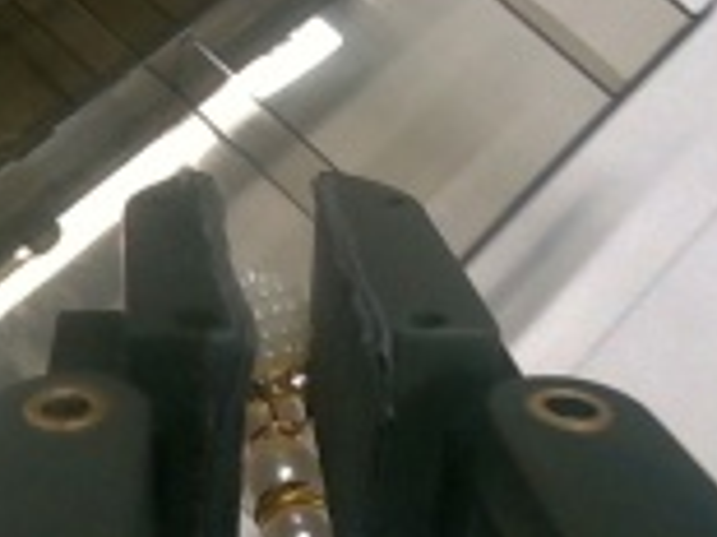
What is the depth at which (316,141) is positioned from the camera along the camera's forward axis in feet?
0.80

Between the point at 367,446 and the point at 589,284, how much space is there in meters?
0.16

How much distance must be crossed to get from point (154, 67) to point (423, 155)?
7.2 centimetres

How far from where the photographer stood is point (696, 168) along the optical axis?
0.27 metres

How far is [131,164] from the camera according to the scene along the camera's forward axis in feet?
0.76

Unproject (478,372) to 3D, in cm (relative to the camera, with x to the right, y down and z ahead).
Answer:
(1.0, 0.9, 9.0)

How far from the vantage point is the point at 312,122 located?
0.810 ft

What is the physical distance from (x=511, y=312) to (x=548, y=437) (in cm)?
15.5

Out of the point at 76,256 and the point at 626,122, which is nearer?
the point at 76,256

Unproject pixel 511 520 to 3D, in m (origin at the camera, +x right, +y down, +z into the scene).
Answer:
(0.011, 0.019, 0.076)

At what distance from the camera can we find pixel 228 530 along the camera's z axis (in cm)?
9.0

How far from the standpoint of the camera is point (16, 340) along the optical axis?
0.20m

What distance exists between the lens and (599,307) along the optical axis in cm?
24.1

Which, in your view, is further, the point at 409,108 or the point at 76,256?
the point at 409,108

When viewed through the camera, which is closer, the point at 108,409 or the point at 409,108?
the point at 108,409

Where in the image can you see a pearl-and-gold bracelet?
(284, 497)

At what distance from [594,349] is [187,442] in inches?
6.37

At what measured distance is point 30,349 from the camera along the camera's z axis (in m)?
0.20
